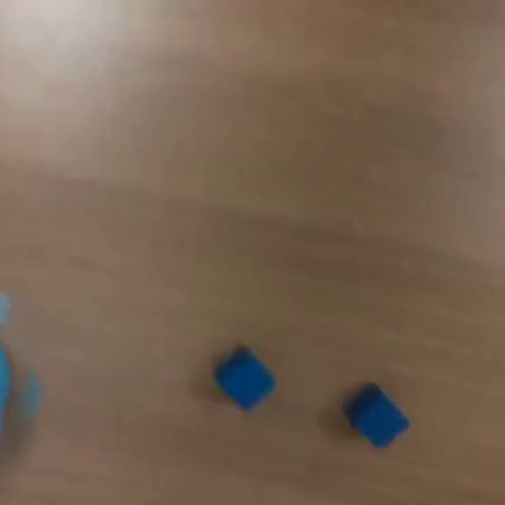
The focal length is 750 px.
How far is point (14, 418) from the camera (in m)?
0.47
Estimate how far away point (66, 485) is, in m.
0.48
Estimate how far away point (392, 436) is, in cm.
45.2
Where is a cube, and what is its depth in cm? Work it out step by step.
Position in the image: (373, 414)
Edge pixels: (357, 396), (394, 437)
Span in pixels = sqrt((394 - 357)**2 + (437 - 396)**2) = 55 px
Real span ~ 3.4 cm
Depth = focal length * real span / span in pixels = 750 * 3.4 / 55 = 46.4 cm
